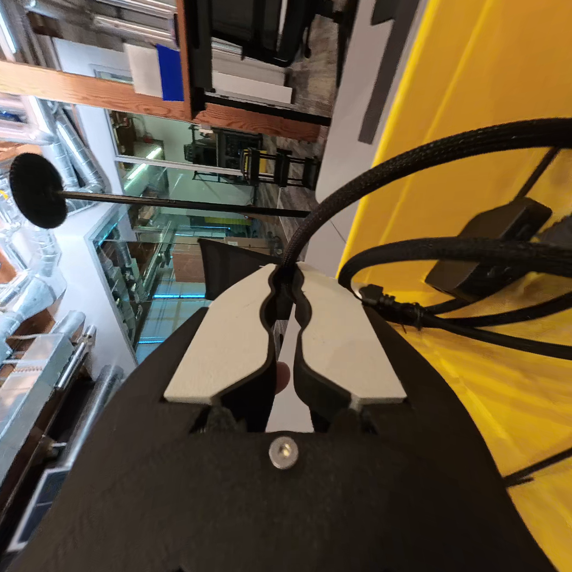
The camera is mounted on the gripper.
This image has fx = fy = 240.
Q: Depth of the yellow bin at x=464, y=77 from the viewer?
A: Around 12.6 cm.
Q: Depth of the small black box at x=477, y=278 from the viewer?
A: Around 15.4 cm.
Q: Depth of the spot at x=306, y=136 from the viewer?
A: Around 237.3 cm.
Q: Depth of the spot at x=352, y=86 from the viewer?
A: Around 39.3 cm.
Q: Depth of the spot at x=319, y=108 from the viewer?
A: Around 239.1 cm.
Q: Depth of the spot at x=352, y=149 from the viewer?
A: Around 39.0 cm.
